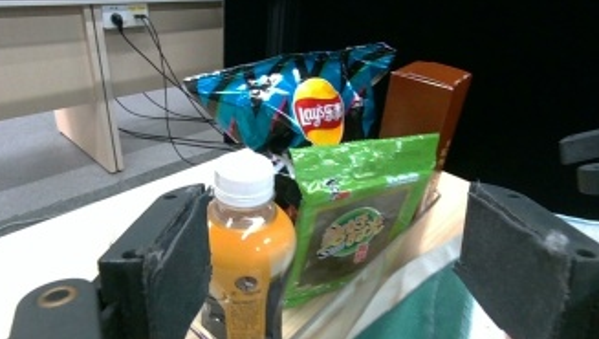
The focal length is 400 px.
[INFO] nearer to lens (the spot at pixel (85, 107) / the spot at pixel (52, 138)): the spot at pixel (85, 107)
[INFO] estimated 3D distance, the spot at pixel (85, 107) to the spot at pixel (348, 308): 66.1in
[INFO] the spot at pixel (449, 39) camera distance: 44.7in
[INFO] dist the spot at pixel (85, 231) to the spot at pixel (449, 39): 42.1in
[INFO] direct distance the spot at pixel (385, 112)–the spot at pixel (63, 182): 64.6in
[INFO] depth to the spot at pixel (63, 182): 63.1in
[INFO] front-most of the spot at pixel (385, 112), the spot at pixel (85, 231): the spot at pixel (385, 112)
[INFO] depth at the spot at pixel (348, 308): 11.2in
